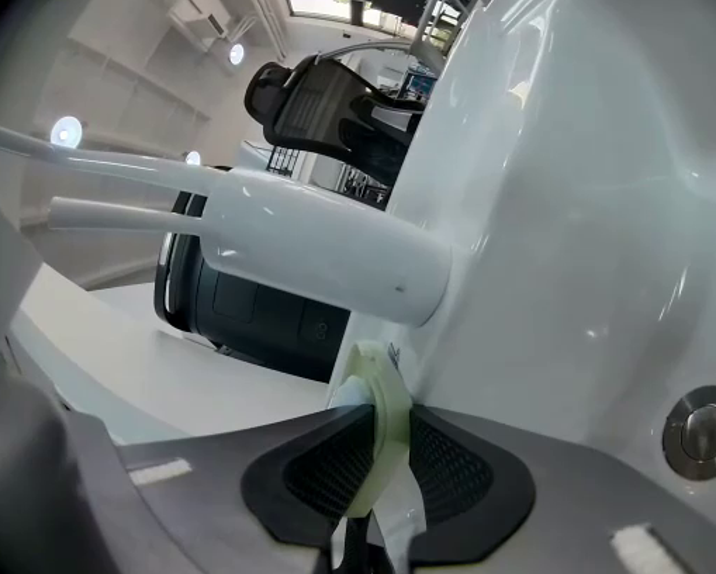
Input: What distance separates point column 403, row 282 from point column 307, row 137? Measure in cm. Digits only.
Output: 88.9
Input: please estimate depth for point column 403, row 282
Measure in cm. Digits only.
Output: 9.0
Input: depth of point column 307, row 137
Measure in cm. Digits only.
Output: 73.5
Input: Please determine whether point column 328, row 431 is closer to the camera than point column 390, row 443. (Y/N)
Output: Y
